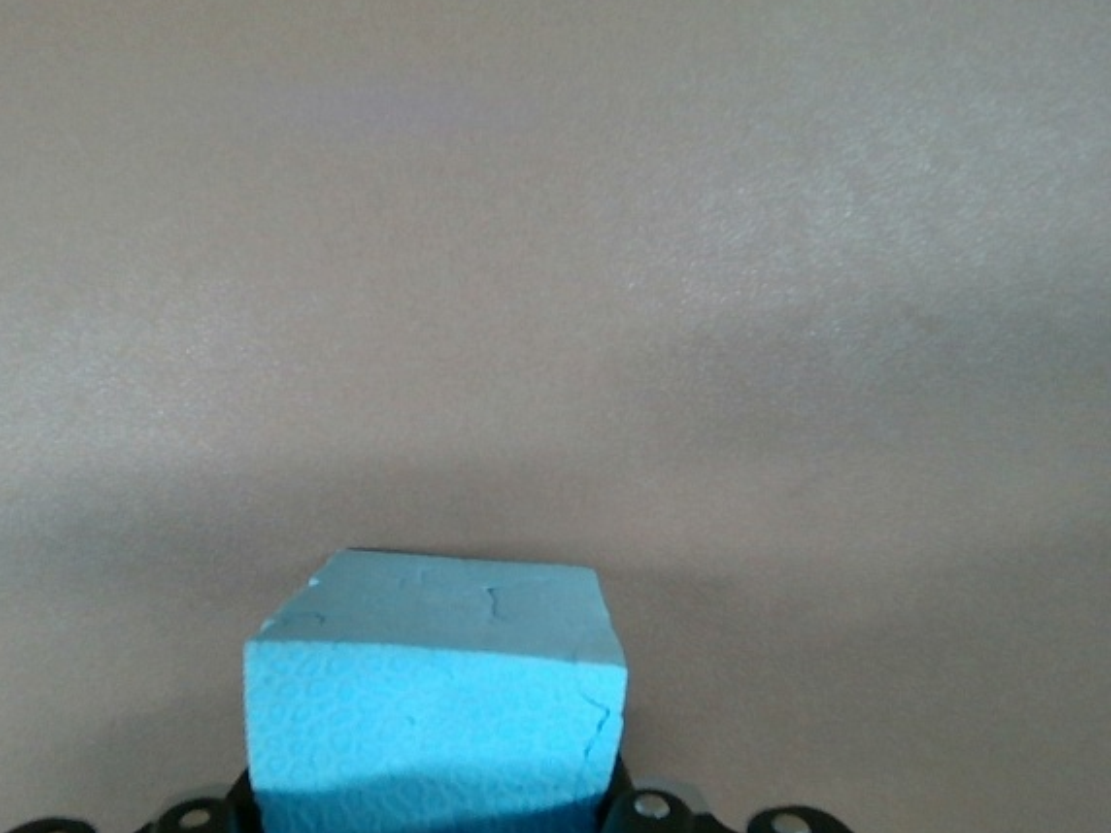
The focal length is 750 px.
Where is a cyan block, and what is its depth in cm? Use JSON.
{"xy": [436, 698], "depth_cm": 11.6}
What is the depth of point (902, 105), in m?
0.157
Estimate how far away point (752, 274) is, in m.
0.162
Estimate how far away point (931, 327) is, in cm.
16.1
